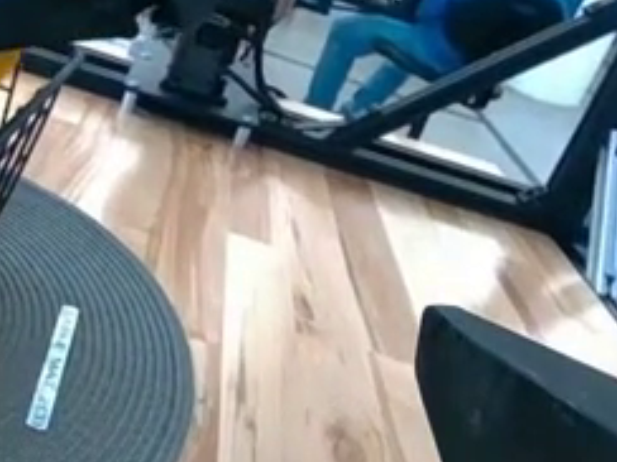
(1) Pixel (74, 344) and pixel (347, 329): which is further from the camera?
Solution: pixel (347, 329)
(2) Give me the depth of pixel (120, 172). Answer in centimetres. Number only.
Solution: 59.9
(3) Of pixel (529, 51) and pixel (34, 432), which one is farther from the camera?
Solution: pixel (529, 51)
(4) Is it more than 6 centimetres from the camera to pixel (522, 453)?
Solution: Yes
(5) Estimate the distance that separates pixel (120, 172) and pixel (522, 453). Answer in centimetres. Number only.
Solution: 53.8
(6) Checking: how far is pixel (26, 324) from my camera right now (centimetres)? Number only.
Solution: 39.8
